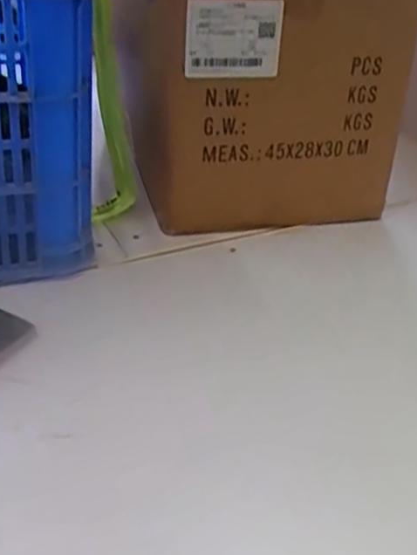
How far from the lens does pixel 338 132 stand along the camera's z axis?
0.782 metres

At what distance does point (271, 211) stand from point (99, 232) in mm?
205

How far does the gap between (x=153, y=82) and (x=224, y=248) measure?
7.89 inches

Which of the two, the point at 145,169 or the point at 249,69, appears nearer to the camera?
the point at 249,69

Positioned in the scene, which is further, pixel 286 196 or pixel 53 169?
pixel 286 196

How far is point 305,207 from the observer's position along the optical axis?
0.839 m

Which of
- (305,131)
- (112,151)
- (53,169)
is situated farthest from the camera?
(112,151)

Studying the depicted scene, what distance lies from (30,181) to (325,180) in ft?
1.140

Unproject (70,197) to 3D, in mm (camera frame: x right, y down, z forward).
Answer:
(-137, -79, 694)

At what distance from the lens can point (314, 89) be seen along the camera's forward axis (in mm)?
747

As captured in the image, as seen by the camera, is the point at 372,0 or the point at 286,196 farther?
the point at 286,196

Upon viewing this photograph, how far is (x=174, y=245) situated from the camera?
0.801 metres

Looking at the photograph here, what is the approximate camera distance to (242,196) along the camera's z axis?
2.657 feet

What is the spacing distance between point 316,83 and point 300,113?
38mm

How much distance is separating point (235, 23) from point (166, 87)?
0.098 m

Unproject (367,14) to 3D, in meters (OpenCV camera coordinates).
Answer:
(0.168, -0.279, 0.705)

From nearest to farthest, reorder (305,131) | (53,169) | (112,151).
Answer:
(53,169)
(305,131)
(112,151)

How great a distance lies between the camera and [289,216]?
2.767 feet

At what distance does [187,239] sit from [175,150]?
111 mm

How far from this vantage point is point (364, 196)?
33.33 inches

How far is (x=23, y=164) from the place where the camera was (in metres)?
0.658

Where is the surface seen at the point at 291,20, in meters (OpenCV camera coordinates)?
(0.085, -0.264, 0.689)

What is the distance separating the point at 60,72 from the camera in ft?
1.958
